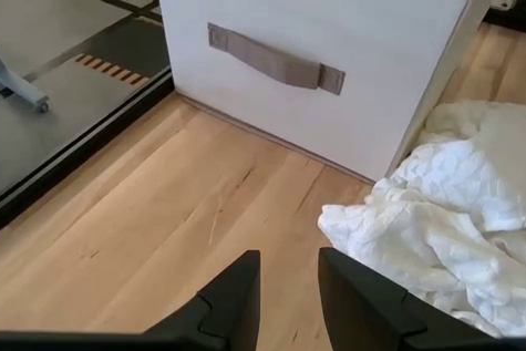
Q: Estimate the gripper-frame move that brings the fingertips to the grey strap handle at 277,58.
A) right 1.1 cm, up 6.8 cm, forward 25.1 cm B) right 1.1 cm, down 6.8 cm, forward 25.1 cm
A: A) right 1.1 cm, up 6.8 cm, forward 25.1 cm
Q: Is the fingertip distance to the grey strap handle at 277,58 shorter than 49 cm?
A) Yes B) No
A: A) Yes
